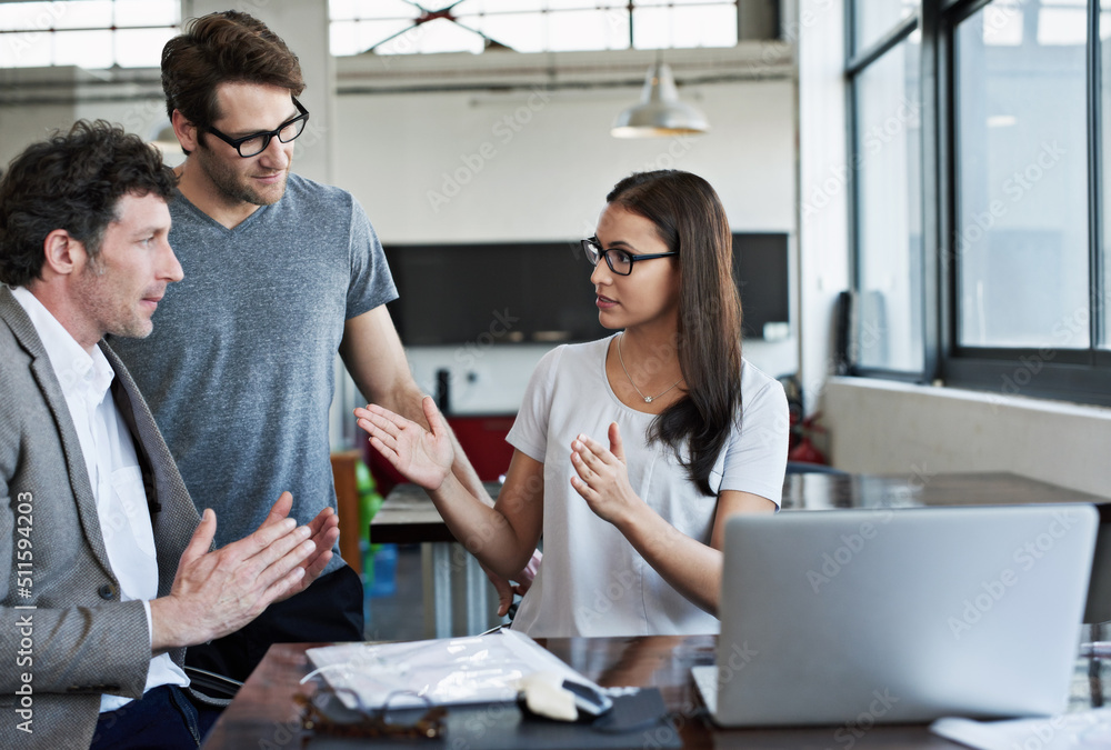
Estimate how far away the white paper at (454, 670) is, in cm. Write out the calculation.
Endpoints: (307, 652), (603, 690)
Physical size ≈ 35.9 cm
Size in pixels = √((603 - 307)² + (690 - 652)²) = 298 px
Focal length ≈ 940 px
Depth = focal length · physical size / size in pixels = 940 · 35.9 / 298 = 113.2 cm
